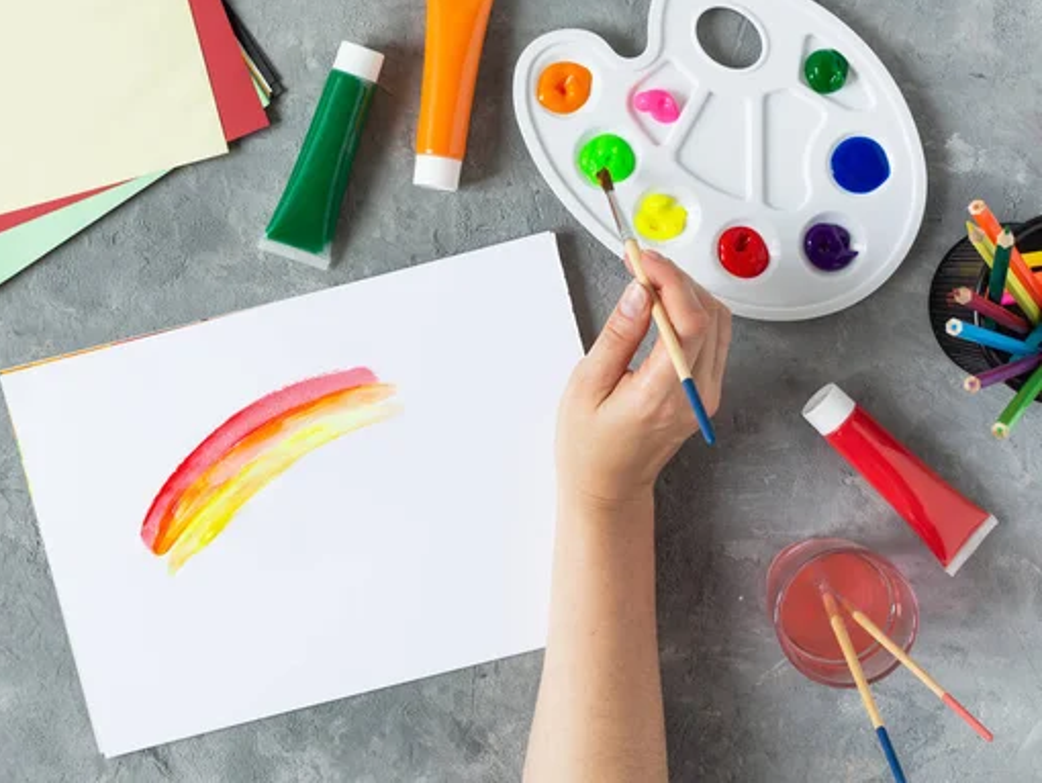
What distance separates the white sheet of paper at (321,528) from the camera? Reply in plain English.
The white sheet of paper at (321,528) sits 0.917 m from the camera.
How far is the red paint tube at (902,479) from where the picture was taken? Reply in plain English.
Measured from the camera, the red paint tube at (902,479) is 0.907 m away.
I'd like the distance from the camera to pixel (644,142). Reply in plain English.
Seen from the camera, pixel (644,142) lies at a depth of 0.918 m.
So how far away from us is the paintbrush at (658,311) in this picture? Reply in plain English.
The paintbrush at (658,311) appears at a camera distance of 0.816 m.
